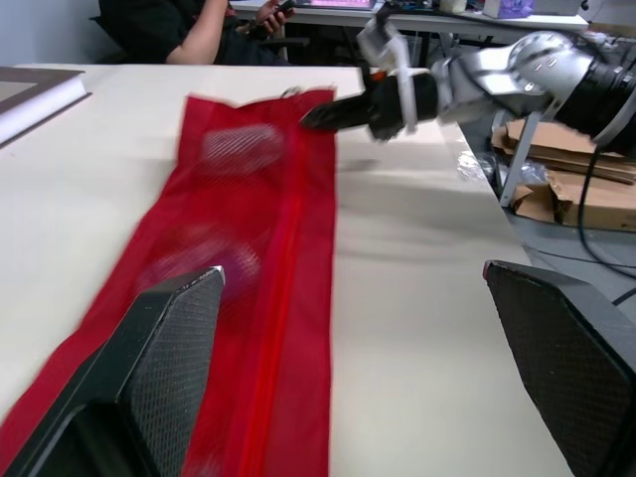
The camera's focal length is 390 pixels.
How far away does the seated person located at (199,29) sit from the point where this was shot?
38.5 inches

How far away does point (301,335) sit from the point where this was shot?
10.1 inches

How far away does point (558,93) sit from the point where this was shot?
12.7 inches

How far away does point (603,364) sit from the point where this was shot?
2.4 inches

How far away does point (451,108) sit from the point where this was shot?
13.9 inches

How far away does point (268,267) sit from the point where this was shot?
11.5 inches

